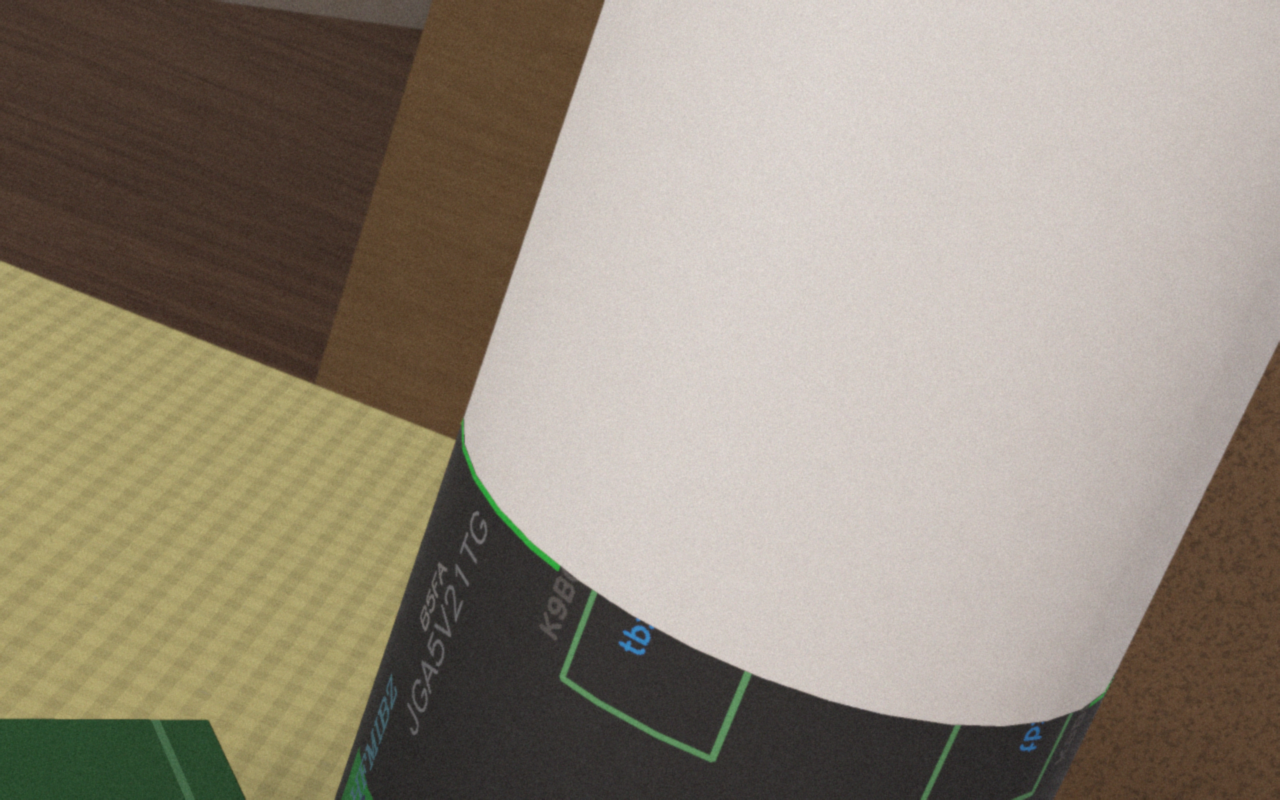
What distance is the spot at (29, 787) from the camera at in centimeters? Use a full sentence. The camera is separated from the spot at (29, 787) by 28.2 cm.
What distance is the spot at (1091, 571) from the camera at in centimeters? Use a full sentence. The camera is separated from the spot at (1091, 571) by 22.9 cm.
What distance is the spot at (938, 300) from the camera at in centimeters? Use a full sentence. The camera is separated from the spot at (938, 300) by 20.9 cm.
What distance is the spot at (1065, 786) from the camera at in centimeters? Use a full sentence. The camera is separated from the spot at (1065, 786) by 121.9 cm.
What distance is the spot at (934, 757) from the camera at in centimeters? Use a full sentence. The camera is separated from the spot at (934, 757) by 23.3 cm.
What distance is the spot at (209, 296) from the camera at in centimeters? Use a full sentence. The camera is separated from the spot at (209, 296) by 257.3 cm.
